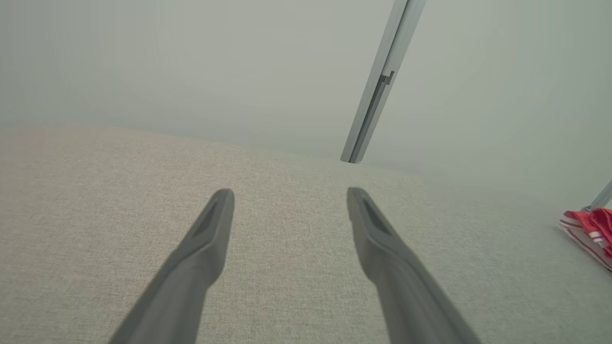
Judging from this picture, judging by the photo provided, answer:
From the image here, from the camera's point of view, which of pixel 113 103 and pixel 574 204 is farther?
pixel 574 204

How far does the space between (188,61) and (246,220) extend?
1.596ft

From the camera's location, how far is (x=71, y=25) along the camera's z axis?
533 millimetres

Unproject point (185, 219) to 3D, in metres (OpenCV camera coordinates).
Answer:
(-0.114, 0.045, 0.269)

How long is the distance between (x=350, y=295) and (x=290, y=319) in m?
0.056

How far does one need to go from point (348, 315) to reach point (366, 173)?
0.903 feet

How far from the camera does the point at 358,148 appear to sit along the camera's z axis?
2.722 feet

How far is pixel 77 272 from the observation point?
7.81 inches

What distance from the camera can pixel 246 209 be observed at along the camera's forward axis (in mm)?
302

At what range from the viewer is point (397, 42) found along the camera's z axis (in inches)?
27.08

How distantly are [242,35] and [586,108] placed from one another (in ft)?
3.329

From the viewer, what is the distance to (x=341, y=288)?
0.243 meters

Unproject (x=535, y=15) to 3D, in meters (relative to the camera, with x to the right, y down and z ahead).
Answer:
(0.569, -0.387, 0.686)

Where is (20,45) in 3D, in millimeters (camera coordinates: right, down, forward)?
(-596, -263, 532)

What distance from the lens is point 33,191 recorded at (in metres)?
0.256

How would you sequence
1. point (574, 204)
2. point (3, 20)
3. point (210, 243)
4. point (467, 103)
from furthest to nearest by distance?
point (574, 204)
point (467, 103)
point (3, 20)
point (210, 243)

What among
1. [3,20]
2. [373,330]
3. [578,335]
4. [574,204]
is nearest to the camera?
[373,330]

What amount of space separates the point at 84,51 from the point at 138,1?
16.3 cm

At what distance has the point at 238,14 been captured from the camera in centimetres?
58.2

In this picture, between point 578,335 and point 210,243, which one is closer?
point 210,243

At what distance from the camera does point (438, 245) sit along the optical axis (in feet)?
1.085

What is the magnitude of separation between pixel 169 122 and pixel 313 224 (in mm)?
539
